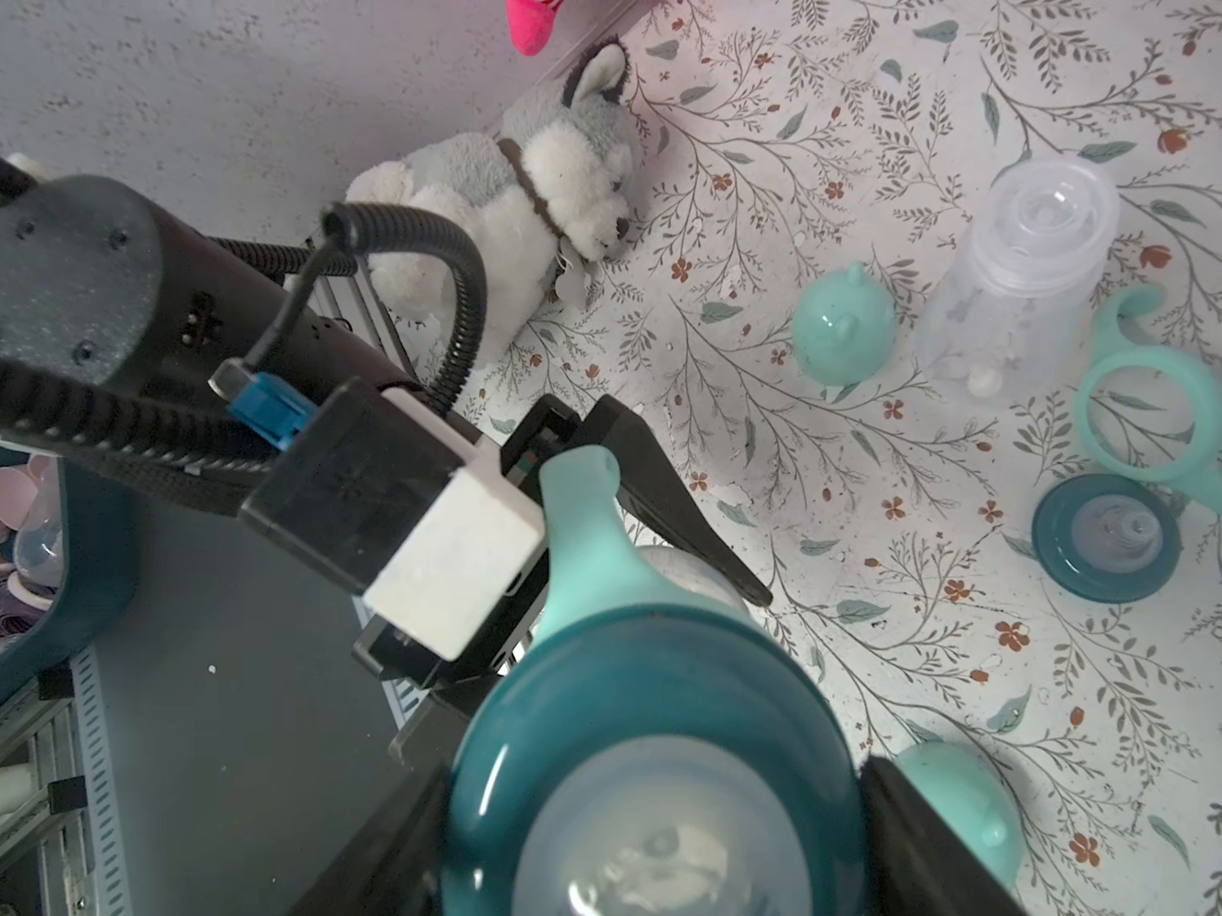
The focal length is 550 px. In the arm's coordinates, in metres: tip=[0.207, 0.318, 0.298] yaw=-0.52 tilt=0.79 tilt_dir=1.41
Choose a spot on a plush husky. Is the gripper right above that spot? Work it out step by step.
Plush husky: at (524, 194)
Going straight down, the gripper lands at: (803, 684)
Gap right in the image ≈ -0.173 m
Gap up in the image ≈ 0.319 m
Image right, in the arm's axes = (cos(yaw), sin(yaw)) = (cos(-0.52), sin(-0.52)) = (0.868, -0.497)
Image up, in the arm's axes = (-sin(yaw), cos(yaw)) = (0.497, 0.868)
Move = gap right × image right + gap up × image up = -0.173 × (0.868, -0.497) + 0.319 × (0.497, 0.868) = (0.008, 0.363) m
Target = tip + move = (0.207, 0.318) + (0.008, 0.363) = (0.215, 0.681) m
Distance to move = √(0.008² + 0.363²) = 0.363 m
Lined up (within 0.02 m)? 0.363 ≥ 0.02, so no
